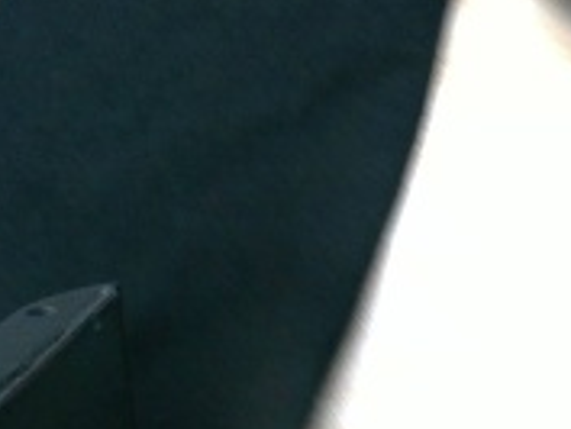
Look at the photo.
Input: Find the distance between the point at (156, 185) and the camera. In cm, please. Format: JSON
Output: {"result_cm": 13.2}
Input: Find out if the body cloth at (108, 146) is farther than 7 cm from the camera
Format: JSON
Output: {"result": true}
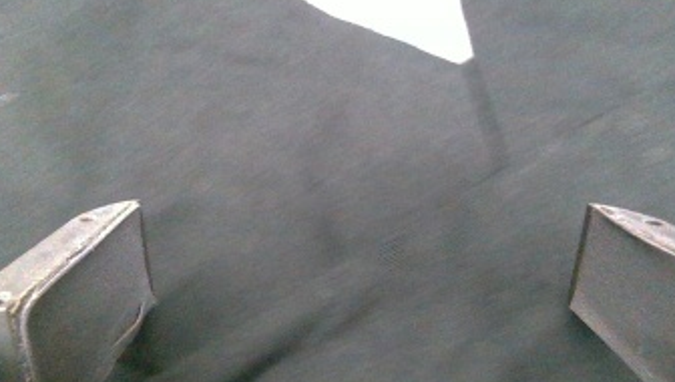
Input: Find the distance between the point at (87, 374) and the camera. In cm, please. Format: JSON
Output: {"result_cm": 6.9}
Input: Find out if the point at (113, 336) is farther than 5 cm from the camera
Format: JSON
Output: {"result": true}
